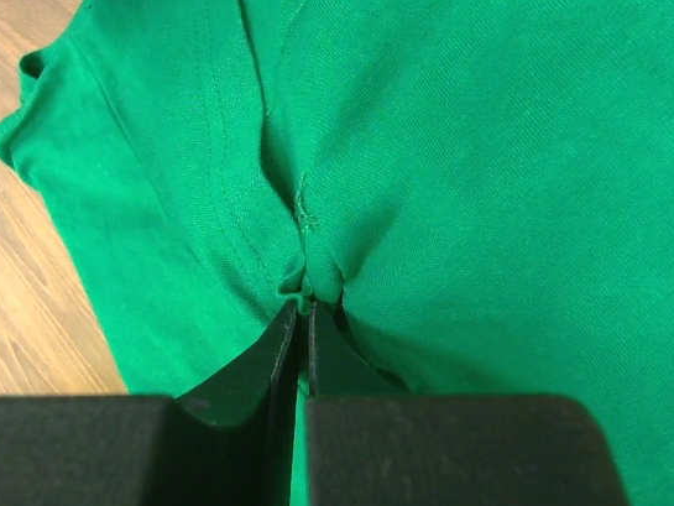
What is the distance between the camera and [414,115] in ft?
0.399

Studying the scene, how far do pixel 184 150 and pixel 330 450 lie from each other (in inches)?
6.24

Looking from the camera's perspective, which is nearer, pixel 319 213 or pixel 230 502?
pixel 230 502

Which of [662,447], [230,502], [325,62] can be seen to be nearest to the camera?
[230,502]

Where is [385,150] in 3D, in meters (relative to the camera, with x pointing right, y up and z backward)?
(0.012, 0.027, -0.126)

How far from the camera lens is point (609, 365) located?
10.6cm

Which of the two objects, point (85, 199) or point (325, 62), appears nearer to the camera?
point (325, 62)

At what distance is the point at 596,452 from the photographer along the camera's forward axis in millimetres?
34

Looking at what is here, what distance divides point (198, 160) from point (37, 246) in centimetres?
18.2

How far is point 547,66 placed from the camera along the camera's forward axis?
0.106 metres

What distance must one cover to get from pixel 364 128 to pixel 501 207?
0.041 metres

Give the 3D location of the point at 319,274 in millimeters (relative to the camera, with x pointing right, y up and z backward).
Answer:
(-5, -6, -141)

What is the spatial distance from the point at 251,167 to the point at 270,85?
26 millimetres

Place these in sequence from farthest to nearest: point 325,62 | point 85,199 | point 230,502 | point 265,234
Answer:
1. point 85,199
2. point 265,234
3. point 325,62
4. point 230,502

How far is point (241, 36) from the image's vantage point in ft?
0.507

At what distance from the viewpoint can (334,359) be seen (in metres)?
0.098

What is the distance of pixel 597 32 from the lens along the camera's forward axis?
0.101 meters

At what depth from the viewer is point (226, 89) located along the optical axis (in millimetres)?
160

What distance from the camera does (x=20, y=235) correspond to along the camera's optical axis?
0.989ft

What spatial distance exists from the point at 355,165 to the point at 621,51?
6.4cm

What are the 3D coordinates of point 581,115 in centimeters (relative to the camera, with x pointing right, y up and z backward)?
(5.2, 2.9, -10.4)

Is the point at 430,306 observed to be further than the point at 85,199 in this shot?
No

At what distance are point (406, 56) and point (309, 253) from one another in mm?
59
